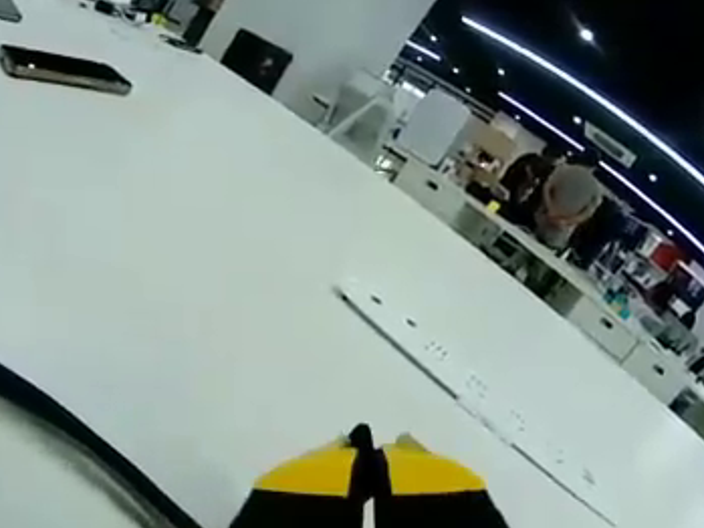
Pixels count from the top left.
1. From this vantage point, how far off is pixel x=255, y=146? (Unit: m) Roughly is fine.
0.55 m
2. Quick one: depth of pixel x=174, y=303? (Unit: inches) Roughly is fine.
8 in
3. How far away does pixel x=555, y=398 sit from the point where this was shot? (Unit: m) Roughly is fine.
0.39 m
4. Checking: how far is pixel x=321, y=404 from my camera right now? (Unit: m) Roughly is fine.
0.21 m
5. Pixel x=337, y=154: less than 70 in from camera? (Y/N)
Y
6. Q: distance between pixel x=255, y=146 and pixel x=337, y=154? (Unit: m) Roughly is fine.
0.32 m
